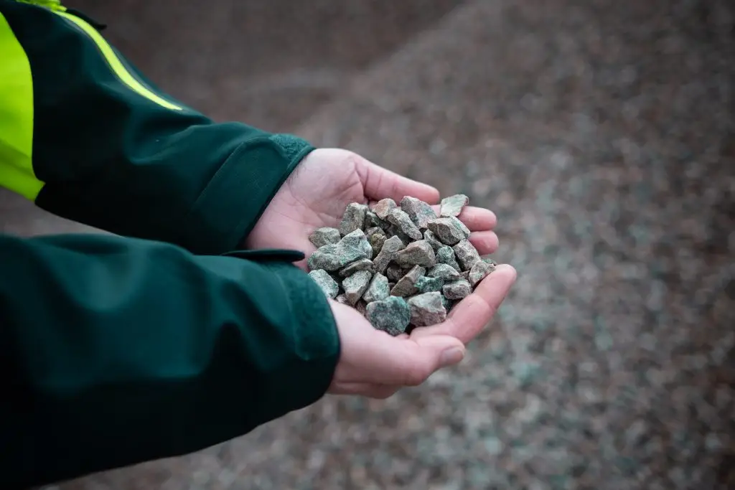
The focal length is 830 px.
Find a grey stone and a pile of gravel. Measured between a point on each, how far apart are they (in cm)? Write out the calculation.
Grey stone: at (334, 256), depth ≈ 63.3 cm
Pile of gravel: at (399, 262), depth ≈ 65.3 cm
Offset in the image plane ≈ 5.0 cm
Depth offset = 65.3 − 63.3 = 2.0 cm
Total distance = √(offset in the image plane² + depth offset²) = √(5.0² + 2.0²) = 5.4 cm
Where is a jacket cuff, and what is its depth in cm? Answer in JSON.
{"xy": [241, 192], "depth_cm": 62.8}
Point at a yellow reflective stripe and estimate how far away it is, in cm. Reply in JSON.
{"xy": [117, 62], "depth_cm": 64.4}
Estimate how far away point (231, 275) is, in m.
0.508
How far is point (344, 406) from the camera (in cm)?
88.8
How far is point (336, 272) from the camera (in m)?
0.643
